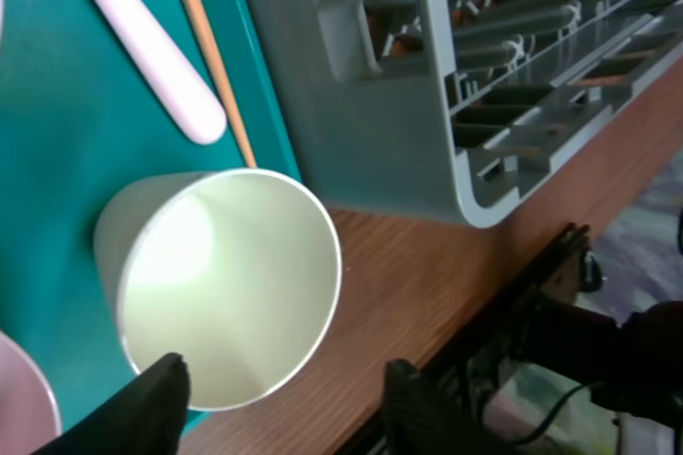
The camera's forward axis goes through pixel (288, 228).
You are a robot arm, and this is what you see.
Express the white cup's location in a fingertip-centered frame whose axes match the camera (x right, y down, z forward). Units: centimetres.

(-2.9, -2.0, 8.9)

